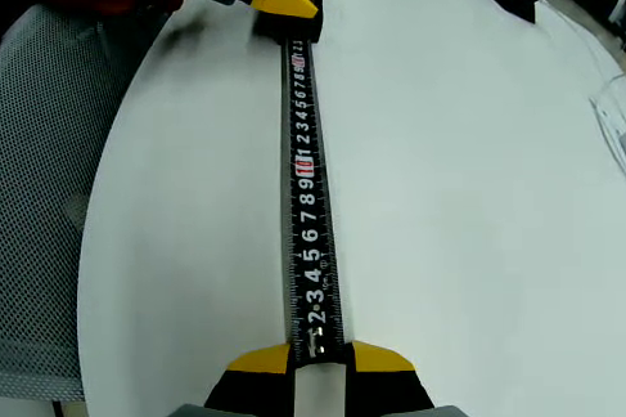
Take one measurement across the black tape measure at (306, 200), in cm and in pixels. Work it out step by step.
Real span ~ 2.3 cm
Opposite edges: (284, 203), (328, 199)
Span in the image = sqrt((328 - 284)**2 + (203 - 199)**2) = 44 px
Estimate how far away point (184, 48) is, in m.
0.211
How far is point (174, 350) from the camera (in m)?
0.123
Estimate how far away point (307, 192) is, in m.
0.141
